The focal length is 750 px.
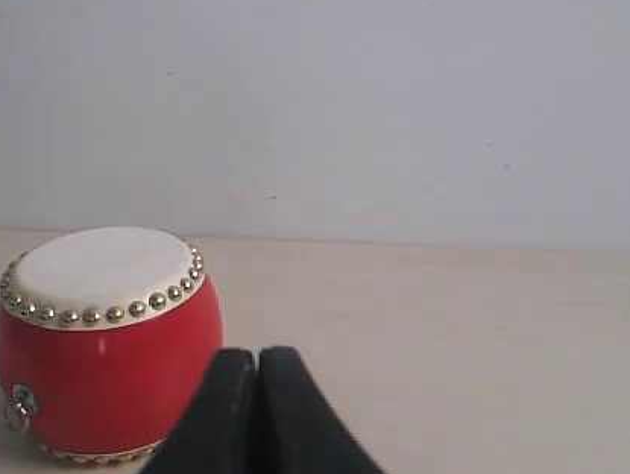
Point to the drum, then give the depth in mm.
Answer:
[108,344], 393 mm

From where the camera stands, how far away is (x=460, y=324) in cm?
57.0

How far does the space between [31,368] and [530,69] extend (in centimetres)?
43.1

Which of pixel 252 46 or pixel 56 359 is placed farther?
pixel 252 46

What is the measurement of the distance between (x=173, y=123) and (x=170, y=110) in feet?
0.04

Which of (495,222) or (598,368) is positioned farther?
(495,222)

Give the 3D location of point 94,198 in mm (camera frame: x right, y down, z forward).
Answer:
(-210, -37, 700)

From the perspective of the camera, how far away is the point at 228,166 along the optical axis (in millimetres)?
670

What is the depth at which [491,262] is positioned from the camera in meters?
0.66

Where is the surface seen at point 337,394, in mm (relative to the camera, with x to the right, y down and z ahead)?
(14, 101, 494)

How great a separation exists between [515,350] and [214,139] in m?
0.30

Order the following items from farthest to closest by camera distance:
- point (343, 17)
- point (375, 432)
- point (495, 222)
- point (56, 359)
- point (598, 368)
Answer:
point (495, 222) > point (343, 17) > point (598, 368) > point (375, 432) > point (56, 359)

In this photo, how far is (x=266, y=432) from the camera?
0.314 feet

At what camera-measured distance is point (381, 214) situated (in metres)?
0.68

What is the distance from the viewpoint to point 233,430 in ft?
0.30

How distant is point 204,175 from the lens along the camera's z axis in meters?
0.68

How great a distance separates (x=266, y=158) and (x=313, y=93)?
0.245ft

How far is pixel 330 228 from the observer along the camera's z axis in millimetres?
690
